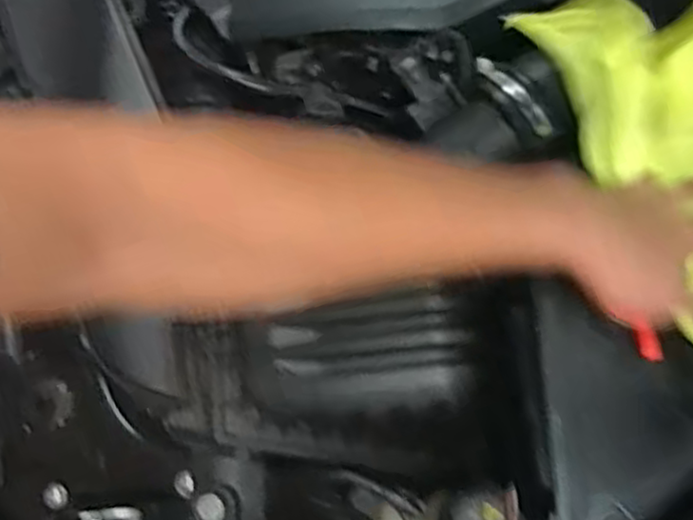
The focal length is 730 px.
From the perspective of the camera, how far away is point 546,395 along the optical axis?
508 mm

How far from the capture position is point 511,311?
0.52 metres

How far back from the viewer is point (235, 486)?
531mm

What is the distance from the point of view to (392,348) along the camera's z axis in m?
0.52

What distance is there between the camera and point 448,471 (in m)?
0.56

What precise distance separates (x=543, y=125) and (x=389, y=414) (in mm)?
243

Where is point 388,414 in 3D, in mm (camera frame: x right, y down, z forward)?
(31, 112, 522)

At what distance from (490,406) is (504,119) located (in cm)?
21.5

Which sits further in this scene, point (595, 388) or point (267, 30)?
point (267, 30)

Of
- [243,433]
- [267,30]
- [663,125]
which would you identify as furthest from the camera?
[267,30]

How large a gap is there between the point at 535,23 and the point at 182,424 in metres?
0.40

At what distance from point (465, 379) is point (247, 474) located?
0.576 feet

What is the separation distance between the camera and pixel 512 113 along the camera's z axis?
21.65 inches

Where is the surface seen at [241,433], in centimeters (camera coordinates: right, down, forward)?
(-7.7, 12.9, 53.9)

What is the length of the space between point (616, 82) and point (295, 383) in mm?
306

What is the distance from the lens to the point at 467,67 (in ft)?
1.81

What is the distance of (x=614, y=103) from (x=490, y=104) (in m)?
0.09

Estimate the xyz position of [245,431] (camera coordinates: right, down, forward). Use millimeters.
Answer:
(-74, 127, 540)

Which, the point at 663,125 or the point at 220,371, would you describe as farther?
the point at 220,371

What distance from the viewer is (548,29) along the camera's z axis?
1.798 ft

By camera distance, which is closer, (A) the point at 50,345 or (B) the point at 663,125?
(B) the point at 663,125

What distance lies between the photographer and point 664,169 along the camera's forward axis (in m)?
0.51

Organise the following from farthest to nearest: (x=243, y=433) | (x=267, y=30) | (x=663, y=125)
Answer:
(x=267, y=30)
(x=243, y=433)
(x=663, y=125)
